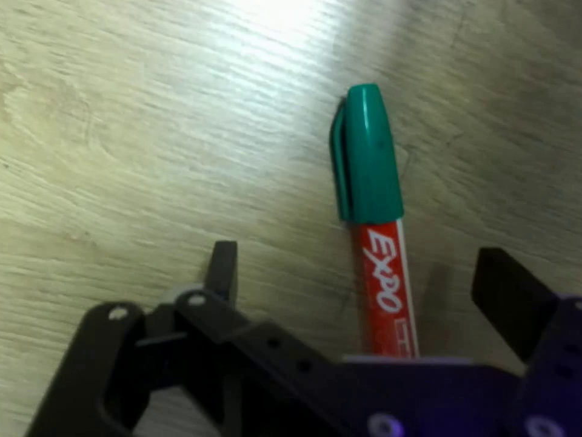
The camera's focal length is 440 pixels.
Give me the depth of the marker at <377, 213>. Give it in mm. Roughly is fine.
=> approx. 172 mm
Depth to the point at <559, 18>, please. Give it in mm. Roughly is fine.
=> approx. 189 mm
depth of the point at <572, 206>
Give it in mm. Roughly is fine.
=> approx. 201 mm
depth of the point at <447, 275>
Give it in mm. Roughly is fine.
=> approx. 198 mm
